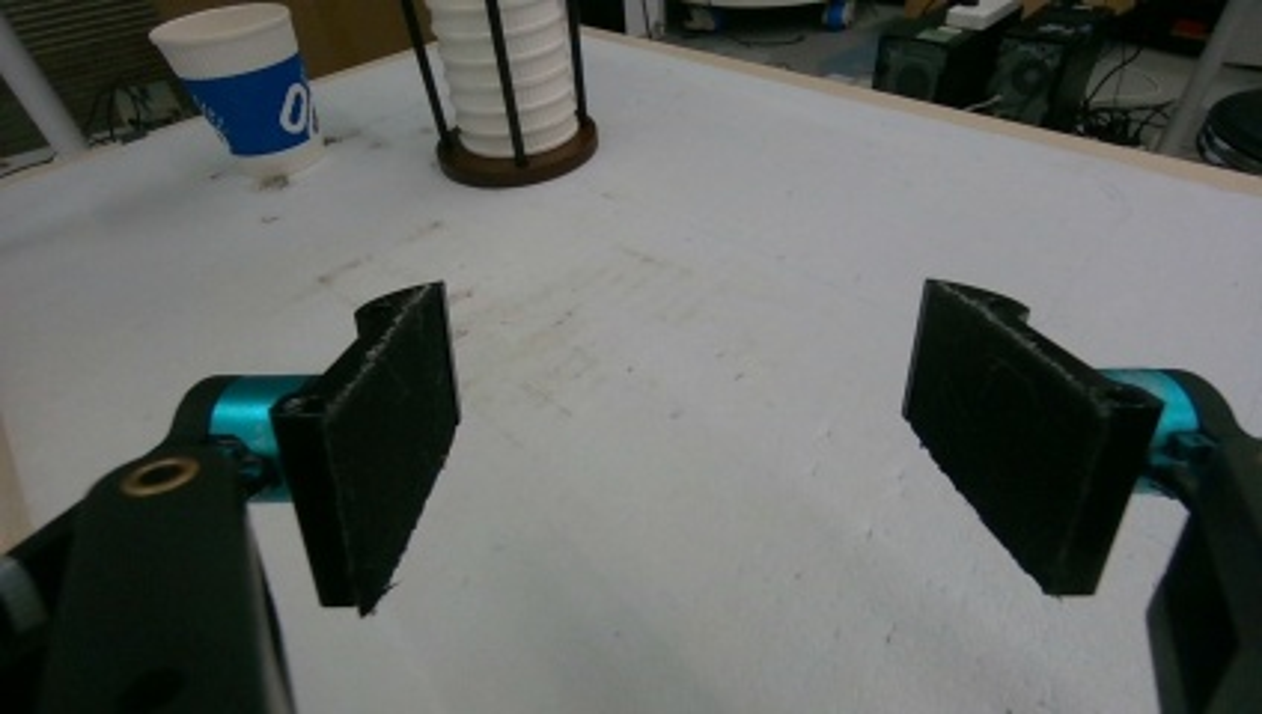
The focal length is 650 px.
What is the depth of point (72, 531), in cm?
6.4
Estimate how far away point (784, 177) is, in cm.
38.2
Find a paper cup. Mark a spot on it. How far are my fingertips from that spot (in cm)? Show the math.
Where the fingertips would meet: at (682, 393), depth ≈ 11.2 cm
Paper cup: at (230, 46), depth ≈ 37.4 cm
Forward = object depth - fingertip depth = 37.4 - 11.2 = 26.2 cm
Right of the fingertips ≈ -24.2 cm
Down from the fingertips ≈ -18.7 cm
Straight-line distance = sqrt(forward^2 + right^2 + down^2) = sqrt(26.2^2 + (-24.2)^2 + (-18.7)^2) = 40.3 cm
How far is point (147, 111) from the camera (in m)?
1.829
